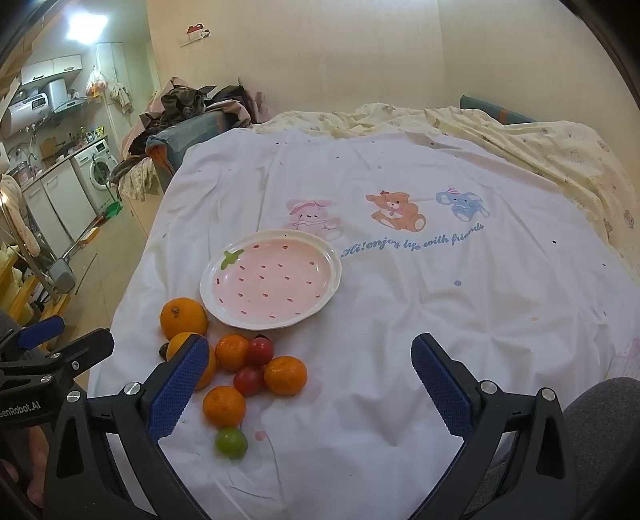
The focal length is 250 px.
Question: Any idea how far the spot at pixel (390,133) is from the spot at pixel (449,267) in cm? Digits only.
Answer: 71.2

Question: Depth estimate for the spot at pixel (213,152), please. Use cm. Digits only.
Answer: 63.6

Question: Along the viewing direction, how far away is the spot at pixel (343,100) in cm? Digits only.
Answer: 140.3

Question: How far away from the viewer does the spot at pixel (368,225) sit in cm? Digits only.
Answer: 41.5

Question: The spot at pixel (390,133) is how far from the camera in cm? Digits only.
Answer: 81.2

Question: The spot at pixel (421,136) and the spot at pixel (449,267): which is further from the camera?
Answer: spot at pixel (421,136)

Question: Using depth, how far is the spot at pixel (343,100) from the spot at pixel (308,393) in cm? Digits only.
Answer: 174.3

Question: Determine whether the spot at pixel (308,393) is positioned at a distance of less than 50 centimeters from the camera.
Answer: yes

